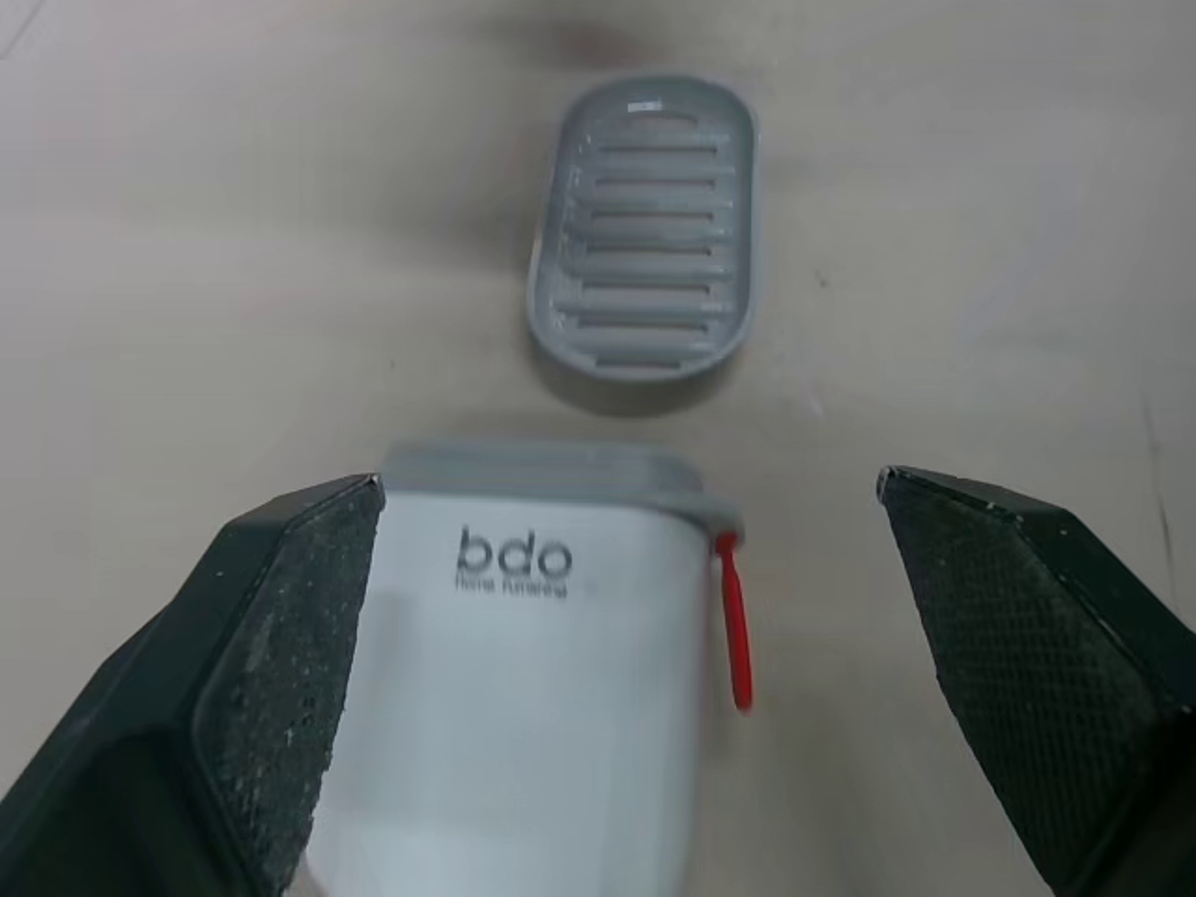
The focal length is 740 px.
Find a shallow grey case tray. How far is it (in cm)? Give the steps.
Location: (641, 290)
Edges: (542, 227), (751, 231)
Apparent span = √((751 − 542)² + (231 − 227)²) = 209 px
Real span ≈ 5.4 cm
Distance from the camera = focal length × real span / apparent span = 740 × 5.4 / 209 = 19.1 cm
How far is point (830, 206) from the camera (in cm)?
19.0
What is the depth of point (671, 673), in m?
0.115
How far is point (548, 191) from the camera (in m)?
0.197
